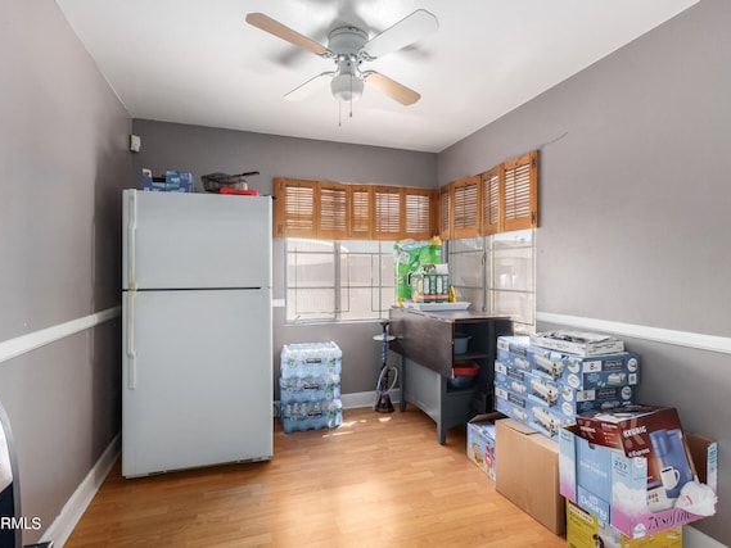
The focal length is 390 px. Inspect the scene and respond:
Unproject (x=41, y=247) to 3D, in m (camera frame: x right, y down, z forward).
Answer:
(-1.35, -0.11, 1.62)

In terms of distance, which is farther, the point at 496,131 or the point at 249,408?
the point at 496,131

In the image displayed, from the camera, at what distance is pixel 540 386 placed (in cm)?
212

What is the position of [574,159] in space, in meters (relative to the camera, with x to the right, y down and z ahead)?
(1.26, -0.69, 2.37)

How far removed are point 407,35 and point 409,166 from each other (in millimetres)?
2199

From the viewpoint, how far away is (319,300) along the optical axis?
11.8ft

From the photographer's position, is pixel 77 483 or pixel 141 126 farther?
pixel 141 126

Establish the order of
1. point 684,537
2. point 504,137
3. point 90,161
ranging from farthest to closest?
point 504,137, point 90,161, point 684,537

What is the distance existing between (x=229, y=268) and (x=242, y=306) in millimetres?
250

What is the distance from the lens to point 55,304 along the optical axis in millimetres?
1752

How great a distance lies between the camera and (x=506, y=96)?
106 inches

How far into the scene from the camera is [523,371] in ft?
7.39

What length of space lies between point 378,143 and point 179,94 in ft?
5.63

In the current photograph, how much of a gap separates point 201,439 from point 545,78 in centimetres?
309

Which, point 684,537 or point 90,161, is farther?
point 90,161

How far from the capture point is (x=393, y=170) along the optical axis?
3796 mm

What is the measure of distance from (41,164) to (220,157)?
5.67 ft

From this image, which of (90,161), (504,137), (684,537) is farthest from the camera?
(504,137)

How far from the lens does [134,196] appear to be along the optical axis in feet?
7.44

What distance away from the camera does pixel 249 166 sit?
11.0 feet

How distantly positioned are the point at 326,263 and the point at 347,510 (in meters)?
2.09

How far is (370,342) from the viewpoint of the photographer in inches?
145

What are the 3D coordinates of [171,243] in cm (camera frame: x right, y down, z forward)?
(-117, -19, 235)
